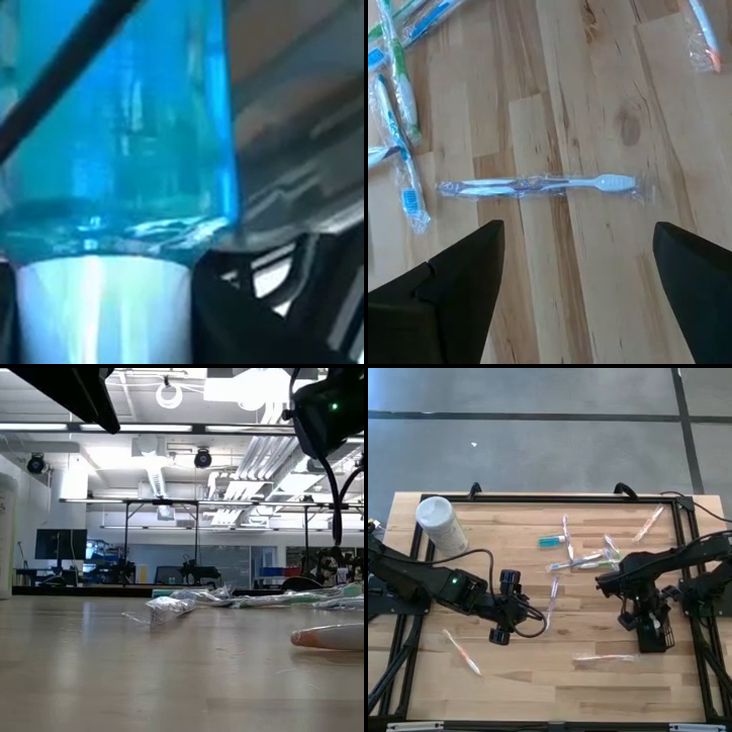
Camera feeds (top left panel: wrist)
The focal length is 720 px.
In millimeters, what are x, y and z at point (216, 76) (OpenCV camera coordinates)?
(4, -14, 96)

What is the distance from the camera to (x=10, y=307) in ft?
0.279

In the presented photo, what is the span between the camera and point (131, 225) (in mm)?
86

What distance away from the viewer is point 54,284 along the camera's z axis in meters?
0.084

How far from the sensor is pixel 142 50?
0.090 m

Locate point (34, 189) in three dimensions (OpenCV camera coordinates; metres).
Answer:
(-0.018, 0.001, 0.086)

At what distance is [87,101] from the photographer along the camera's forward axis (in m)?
0.087

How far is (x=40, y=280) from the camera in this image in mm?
85

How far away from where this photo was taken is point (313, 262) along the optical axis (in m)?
0.263

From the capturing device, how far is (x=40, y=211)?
85 mm

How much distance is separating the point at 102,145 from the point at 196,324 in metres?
0.024

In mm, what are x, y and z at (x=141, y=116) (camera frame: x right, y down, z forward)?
(-5, -8, 88)

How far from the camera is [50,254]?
0.281ft
